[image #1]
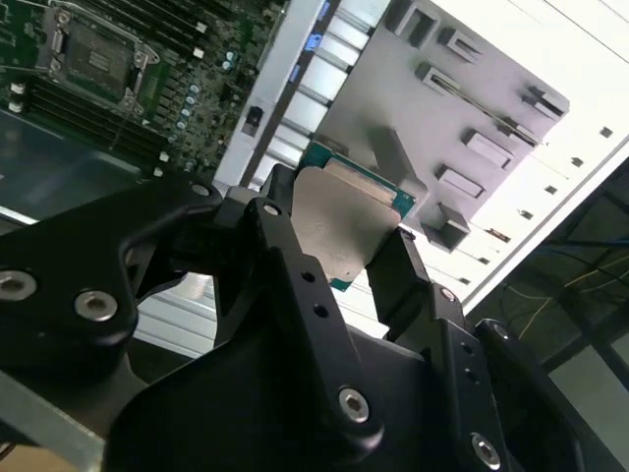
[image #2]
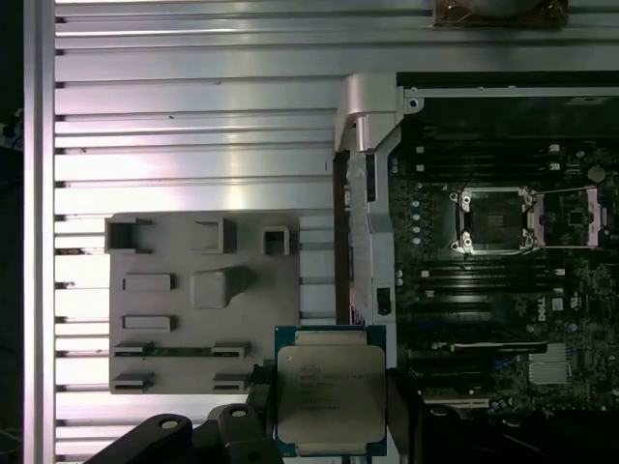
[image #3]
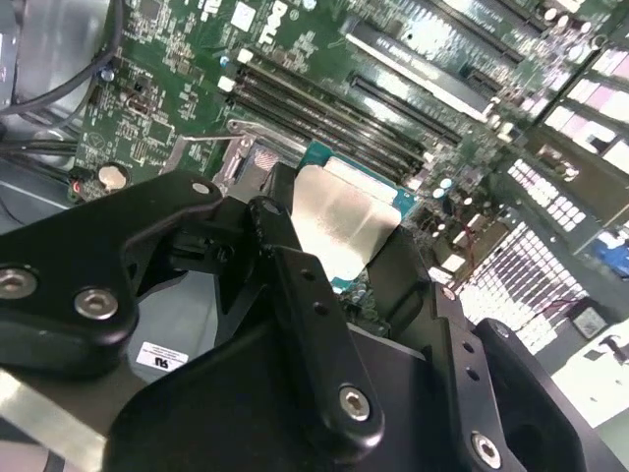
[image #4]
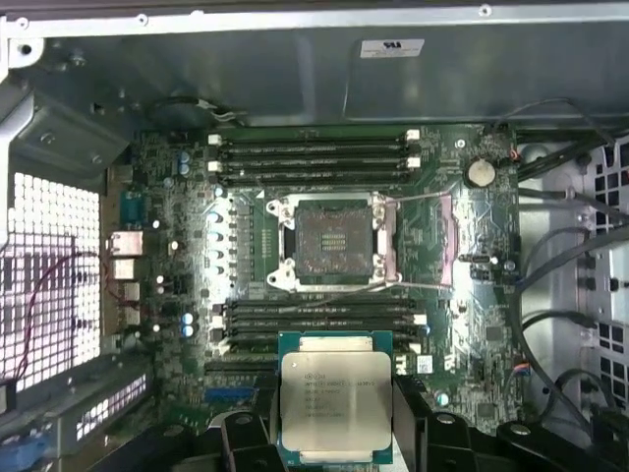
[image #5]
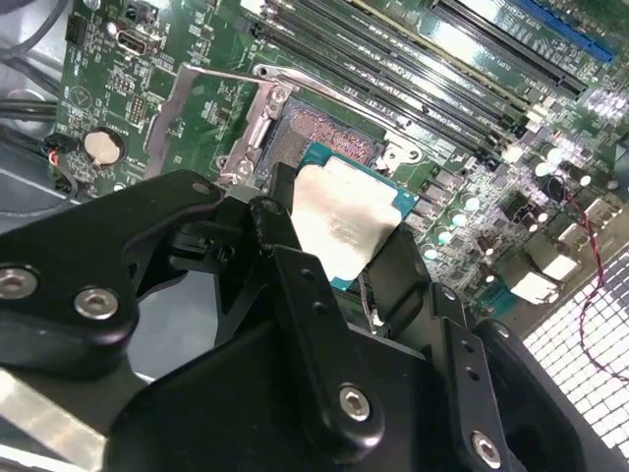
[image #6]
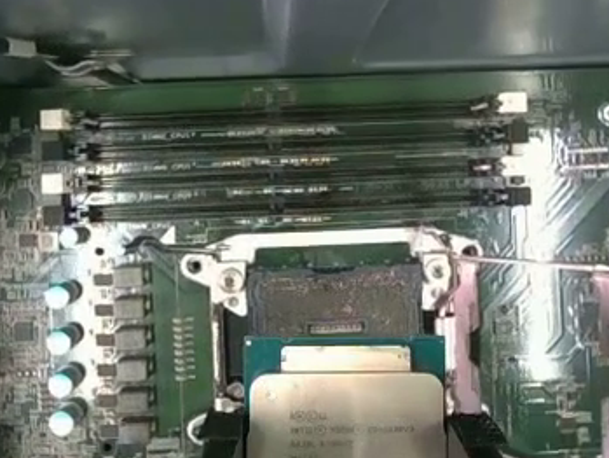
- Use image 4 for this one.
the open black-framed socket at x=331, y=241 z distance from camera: 11.8 inches
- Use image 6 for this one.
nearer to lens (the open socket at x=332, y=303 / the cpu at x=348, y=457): the cpu
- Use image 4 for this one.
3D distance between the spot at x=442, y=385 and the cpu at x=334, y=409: 7.2 inches
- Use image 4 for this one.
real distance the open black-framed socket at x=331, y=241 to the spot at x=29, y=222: 7.5 inches
